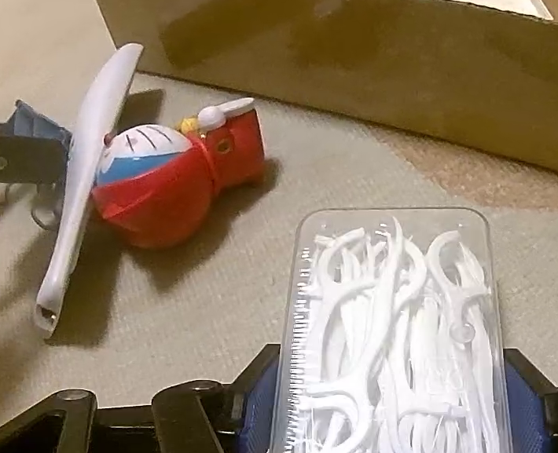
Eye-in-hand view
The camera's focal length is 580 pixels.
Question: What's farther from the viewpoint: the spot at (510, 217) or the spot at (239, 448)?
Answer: spot at (510, 217)

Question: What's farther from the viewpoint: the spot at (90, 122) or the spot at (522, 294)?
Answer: spot at (90, 122)

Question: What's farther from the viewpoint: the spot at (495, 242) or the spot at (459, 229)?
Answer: spot at (495, 242)

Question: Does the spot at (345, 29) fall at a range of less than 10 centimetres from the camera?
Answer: no

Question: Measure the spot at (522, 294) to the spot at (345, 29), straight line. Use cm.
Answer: 11.4

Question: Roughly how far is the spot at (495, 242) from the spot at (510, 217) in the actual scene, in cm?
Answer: 1.3

